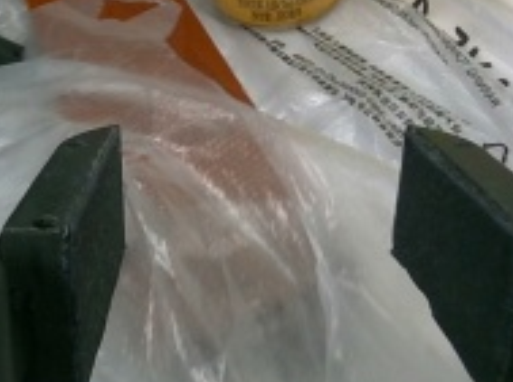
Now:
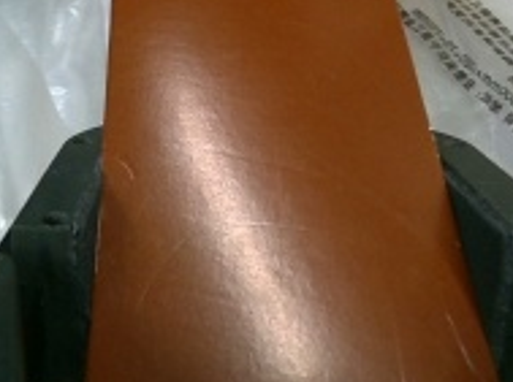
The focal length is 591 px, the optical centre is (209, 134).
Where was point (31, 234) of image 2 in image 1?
on the gripper
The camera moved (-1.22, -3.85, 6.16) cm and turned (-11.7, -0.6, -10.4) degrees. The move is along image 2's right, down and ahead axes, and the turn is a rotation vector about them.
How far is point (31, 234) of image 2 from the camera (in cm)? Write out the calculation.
Match in image 1: it moves with the camera, so can't triangulate
Depth by eye ≈ 7.1 cm
